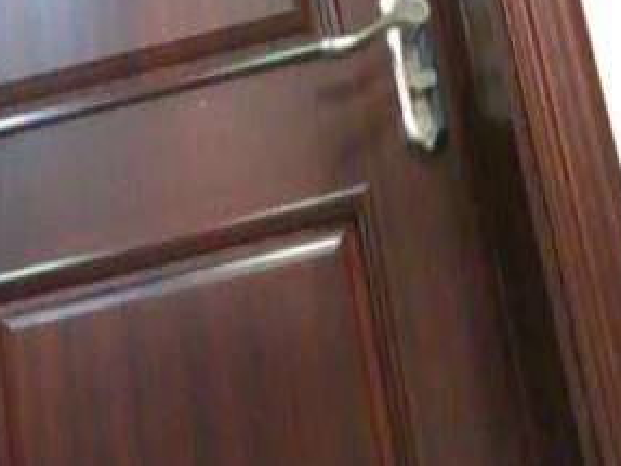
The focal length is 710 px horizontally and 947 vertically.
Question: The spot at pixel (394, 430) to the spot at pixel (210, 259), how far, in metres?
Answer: 0.225 m

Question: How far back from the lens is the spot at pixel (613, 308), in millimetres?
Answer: 654 mm

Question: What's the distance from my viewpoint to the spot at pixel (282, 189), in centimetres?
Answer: 75.6 cm

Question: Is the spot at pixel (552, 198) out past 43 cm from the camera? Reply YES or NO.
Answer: YES

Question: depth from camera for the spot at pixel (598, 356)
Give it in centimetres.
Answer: 64.5 cm

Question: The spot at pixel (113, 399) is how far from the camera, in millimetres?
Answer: 691 mm

